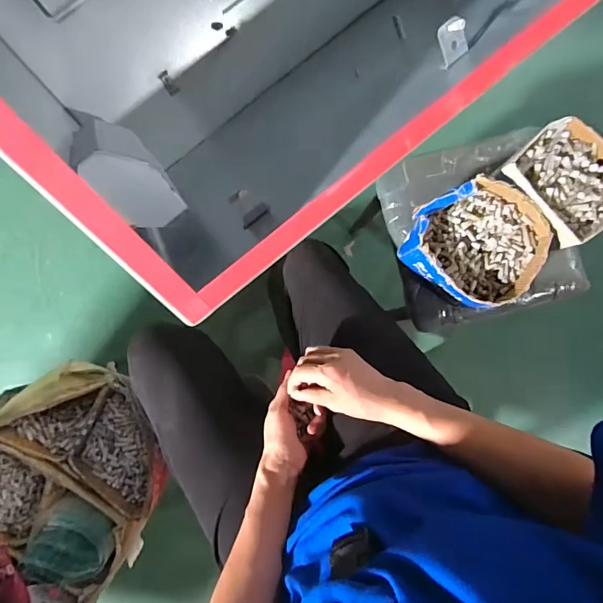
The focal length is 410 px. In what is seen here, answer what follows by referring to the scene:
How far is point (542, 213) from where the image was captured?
1.698ft

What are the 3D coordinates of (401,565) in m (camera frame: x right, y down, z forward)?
(0.065, 0.172, 0.270)

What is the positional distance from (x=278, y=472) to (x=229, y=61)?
1.531 feet

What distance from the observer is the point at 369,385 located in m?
0.46

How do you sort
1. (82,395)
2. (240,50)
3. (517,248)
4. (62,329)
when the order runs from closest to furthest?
(240,50), (517,248), (82,395), (62,329)

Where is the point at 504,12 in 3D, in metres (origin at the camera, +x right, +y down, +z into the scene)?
(0.155, -0.221, 0.317)

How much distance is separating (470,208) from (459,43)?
0.28 meters

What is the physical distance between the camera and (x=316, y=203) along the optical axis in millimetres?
247

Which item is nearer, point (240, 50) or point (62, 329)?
point (240, 50)

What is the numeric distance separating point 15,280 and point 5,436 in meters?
0.62

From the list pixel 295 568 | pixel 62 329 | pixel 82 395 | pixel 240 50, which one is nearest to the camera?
pixel 295 568

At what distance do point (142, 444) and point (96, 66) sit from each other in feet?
1.67

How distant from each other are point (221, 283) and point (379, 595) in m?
0.22

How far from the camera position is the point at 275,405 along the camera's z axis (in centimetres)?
49.9

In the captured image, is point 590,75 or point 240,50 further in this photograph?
point 590,75

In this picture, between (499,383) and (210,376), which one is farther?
(499,383)

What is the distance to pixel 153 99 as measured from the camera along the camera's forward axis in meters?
0.46

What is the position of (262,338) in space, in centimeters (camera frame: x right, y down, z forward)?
(-9.2, 8.9, 98.2)

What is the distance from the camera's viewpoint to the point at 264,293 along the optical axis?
963mm

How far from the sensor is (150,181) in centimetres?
27.9

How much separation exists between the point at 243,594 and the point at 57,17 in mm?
564

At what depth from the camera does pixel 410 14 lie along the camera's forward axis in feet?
1.57

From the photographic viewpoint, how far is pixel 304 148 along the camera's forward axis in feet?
1.67
